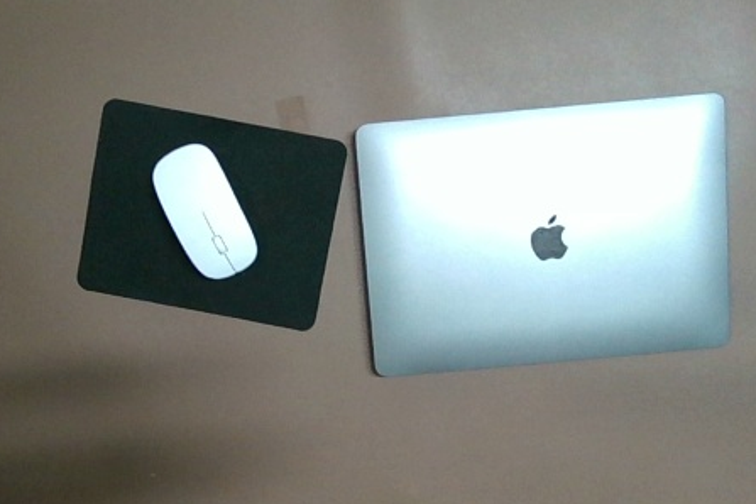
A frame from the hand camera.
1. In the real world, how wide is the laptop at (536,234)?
about 209 millimeters
